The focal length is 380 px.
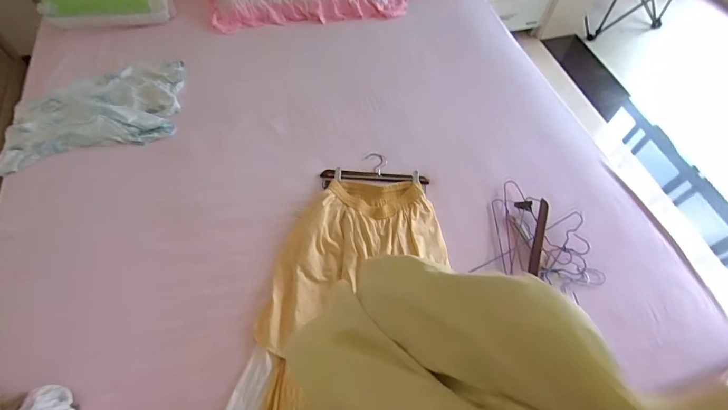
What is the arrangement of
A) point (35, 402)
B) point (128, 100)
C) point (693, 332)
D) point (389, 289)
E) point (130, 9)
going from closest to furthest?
1. point (389, 289)
2. point (35, 402)
3. point (693, 332)
4. point (128, 100)
5. point (130, 9)

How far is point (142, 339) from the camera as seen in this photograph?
85.9 cm

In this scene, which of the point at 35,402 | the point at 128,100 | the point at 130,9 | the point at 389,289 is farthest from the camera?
the point at 130,9

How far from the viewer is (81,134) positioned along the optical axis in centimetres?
116.9

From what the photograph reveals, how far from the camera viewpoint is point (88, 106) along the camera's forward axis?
121.4 cm

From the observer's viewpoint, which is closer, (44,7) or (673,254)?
(673,254)

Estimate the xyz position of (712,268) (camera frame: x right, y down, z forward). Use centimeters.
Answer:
(135.9, 24.8, 149.2)

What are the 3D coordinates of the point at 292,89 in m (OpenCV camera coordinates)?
(-0.299, -0.485, 1.602)

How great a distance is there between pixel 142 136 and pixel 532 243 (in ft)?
3.87

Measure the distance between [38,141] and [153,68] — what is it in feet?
1.37

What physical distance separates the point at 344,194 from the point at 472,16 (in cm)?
101.5

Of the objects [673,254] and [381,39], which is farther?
[381,39]

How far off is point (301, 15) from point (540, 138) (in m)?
1.01

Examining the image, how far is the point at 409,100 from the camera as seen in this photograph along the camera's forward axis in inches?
49.12

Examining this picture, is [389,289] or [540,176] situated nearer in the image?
[389,289]

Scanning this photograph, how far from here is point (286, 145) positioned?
1.15 metres

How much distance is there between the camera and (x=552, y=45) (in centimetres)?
223.7

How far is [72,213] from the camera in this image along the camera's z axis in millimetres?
998

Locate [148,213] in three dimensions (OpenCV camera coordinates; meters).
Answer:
(-0.552, 0.021, 0.981)

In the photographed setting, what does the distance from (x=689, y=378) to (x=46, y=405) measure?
1415 mm

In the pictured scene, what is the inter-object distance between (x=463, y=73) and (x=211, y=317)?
1.06m

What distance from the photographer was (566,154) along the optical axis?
114.5 cm

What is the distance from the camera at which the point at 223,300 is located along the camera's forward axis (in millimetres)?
920
